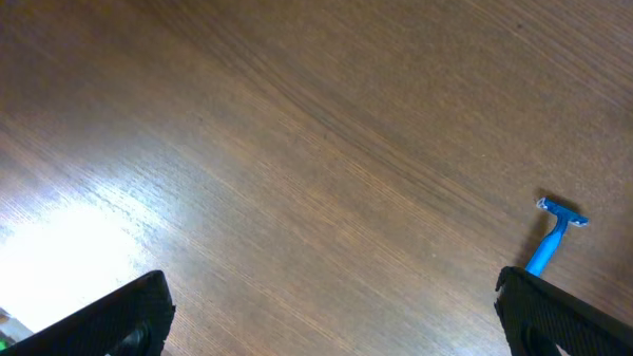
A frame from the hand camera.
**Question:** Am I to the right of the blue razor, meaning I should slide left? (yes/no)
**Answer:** no

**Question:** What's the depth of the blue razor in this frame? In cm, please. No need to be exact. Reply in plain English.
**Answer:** The scene depth at the blue razor is 31 cm.

